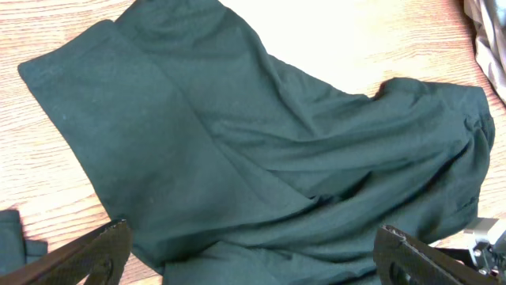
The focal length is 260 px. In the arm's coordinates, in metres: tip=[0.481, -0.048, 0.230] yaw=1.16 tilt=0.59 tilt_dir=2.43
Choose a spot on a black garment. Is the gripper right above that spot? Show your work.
Black garment: pixel (21, 252)
Where the gripper would land: (216, 188)
Offset right in the picture: about -0.202 m
Offset up in the picture: about -0.064 m
Picture right, in the arm's axes = (cos(yaw), sin(yaw)) = (cos(1.16), sin(1.16)) = (0.399, 0.917)
Picture up, in the arm's axes = (-sin(yaw), cos(yaw)) = (-0.917, 0.399)
Move = offset right * picture right + offset up * picture up = -0.202 * (0.399, 0.917) + (-0.064) * (-0.917, 0.399) = (-0.022, -0.211) m
New position = tip + move = (0.481, -0.048) + (-0.022, -0.211) = (0.459, -0.259) m
Distance to move = sqrt((-0.022)^2 + (-0.211)^2) = 0.212 m
Lined up (within 0.02 m)? 0.212 >= 0.02, so no
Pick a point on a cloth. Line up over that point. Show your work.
Cloth: pixel (255, 166)
Where the gripper would land: (216, 188)
Offset right in the picture: about 0.050 m
Offset up in the picture: about 0.028 m
Picture right, in the arm's axes = (cos(yaw), sin(yaw)) = (cos(1.16), sin(1.16)) = (0.399, 0.917)
Picture up, in the arm's axes = (-sin(yaw), cos(yaw)) = (-0.917, 0.399)
Move = offset right * picture right + offset up * picture up = 0.050 * (0.399, 0.917) + 0.028 * (-0.917, 0.399) = (-0.006, 0.057) m
New position = tip + move = (0.481, -0.048) + (-0.006, 0.057) = (0.475, 0.009) m
Distance to move = sqrt((-0.006)^2 + 0.057^2) = 0.057 m
Lined up before moving (within 0.02 m)? 0.057 >= 0.02, so no
